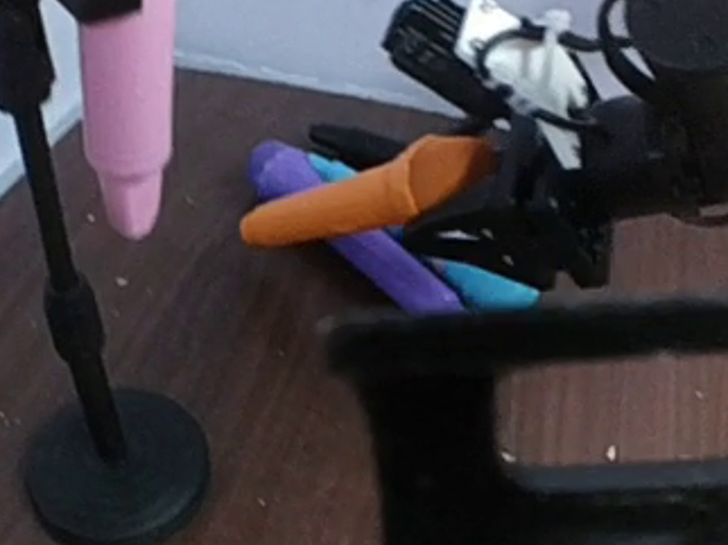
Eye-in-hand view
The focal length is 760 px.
For this photo, is point 665,125 or point 304,120 closer to the camera? Use a full sentence.

Checking point 665,125 against point 304,120, the one with less depth is point 665,125.

distance camera point 243,464
Use a full sentence.

In camera coordinates, point 243,464 has a depth of 43.0cm.

Guess how far point 647,399 is from the lens. Use a full sentence.

The distance from the camera to point 647,399 comes out to 48.7cm.

